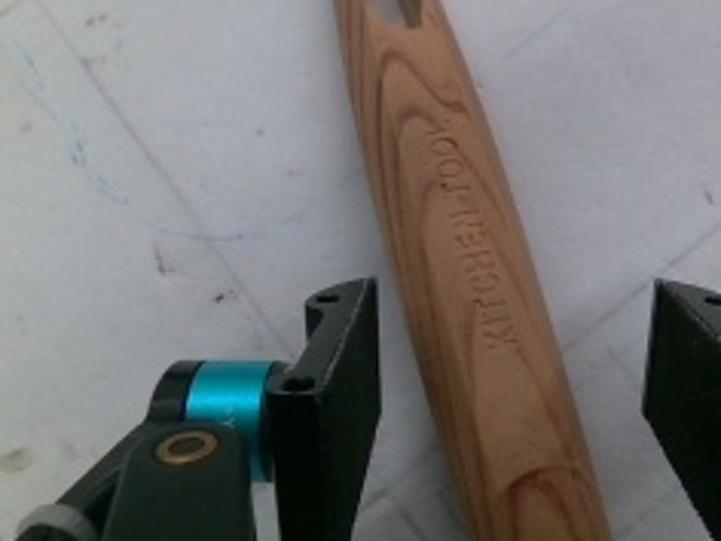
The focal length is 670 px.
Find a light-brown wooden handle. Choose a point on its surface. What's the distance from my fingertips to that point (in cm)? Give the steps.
Where the fingertips would meet: pixel (509, 346), depth ≈ 11.4 cm
Light-brown wooden handle: pixel (468, 264), depth ≈ 10.3 cm
Ahead = object depth − fingertip depth = 10.3 − 11.4 = -1.1 cm
Right of the fingertips ≈ -0.7 cm
Down from the fingertips ≈ -1.3 cm
Distance = √(ahead² + right² + down²) = √((-1.1)² + (-0.7)² + (-1.3)²) = 1.8 cm
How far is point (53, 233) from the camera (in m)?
0.13
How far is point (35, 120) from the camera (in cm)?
13.2
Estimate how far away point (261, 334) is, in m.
0.12
